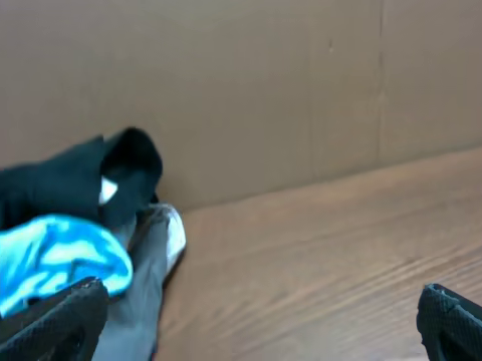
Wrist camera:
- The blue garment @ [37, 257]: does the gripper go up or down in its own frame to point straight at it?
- In gripper coordinates, the vertical direction toward the blue garment @ [37, 257] is down.
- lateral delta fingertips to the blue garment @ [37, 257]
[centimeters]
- Roughly 20.1 cm to the left for the blue garment @ [37, 257].
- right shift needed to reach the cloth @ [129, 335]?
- no
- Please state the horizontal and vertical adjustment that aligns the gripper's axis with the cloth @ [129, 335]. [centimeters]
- The sideways and vertical offset from the gripper's axis to the cloth @ [129, 335] is 13.9 cm to the left and 21.7 cm down.
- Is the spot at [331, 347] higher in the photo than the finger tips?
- No.
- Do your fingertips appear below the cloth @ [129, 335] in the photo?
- No.
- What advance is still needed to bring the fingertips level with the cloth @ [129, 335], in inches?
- The cloth @ [129, 335] is 6.3 in ahead.
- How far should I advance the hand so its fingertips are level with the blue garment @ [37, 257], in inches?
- Close to 6.2 in.
